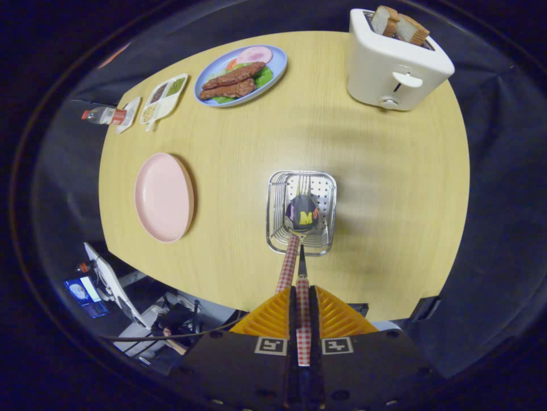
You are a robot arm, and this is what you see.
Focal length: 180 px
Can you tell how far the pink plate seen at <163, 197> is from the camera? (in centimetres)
36.9cm

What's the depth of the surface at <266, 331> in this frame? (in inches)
2.7in

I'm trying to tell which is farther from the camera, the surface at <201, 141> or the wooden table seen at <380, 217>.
the surface at <201, 141>

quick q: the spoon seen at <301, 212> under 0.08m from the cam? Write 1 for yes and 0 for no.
0

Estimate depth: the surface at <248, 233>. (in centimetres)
33.3cm

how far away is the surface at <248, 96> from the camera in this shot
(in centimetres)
26.0cm

